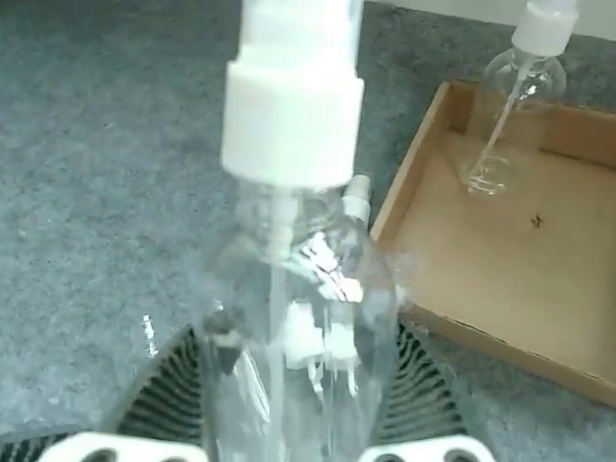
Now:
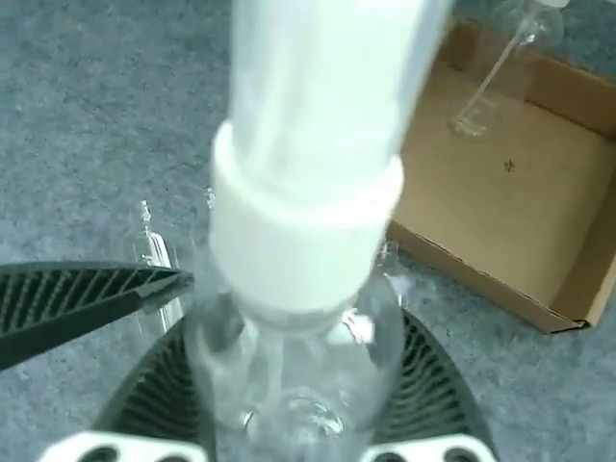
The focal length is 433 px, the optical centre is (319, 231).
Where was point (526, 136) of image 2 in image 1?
[548, 187]
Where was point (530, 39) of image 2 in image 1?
[531, 91]
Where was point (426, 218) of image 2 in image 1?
[455, 293]
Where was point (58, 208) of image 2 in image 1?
[61, 332]
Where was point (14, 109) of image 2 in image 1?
[18, 235]
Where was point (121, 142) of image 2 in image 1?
[123, 254]
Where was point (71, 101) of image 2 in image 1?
[74, 219]
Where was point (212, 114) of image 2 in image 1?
[212, 212]
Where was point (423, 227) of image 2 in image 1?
[452, 304]
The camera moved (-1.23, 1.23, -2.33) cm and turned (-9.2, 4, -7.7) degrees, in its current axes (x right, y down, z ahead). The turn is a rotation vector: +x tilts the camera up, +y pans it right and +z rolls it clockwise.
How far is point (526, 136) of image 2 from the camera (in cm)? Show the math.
Same point in image 1: (548, 187)
Lens distortion: small
With the camera's turn undone = (548, 187) rotated by (9.2, -4, 7.7) degrees = (524, 147)
Disparity in y = 147 - 136 = 11 px
Pixels from centre = 147 - 231 = -84 px
Depth = (focal length × move down - pixels from centre × move ahead) / disparity = (433 × 1.23 - (-84) × (-2.33)) / 11 = (532.59 - 195.72) / 11 = 336.87 / 11 = 30.6 cm
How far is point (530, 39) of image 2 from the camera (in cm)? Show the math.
Same point in image 1: (531, 91)
Lens distortion: small
With the camera's turn undone = (531, 91) rotated by (9.2, -4, 7.7) degrees = (528, 45)
Disparity in y = 45 - 39 = 6 px, too small to triangulate
Depth by eye ≈ 23.2 cm
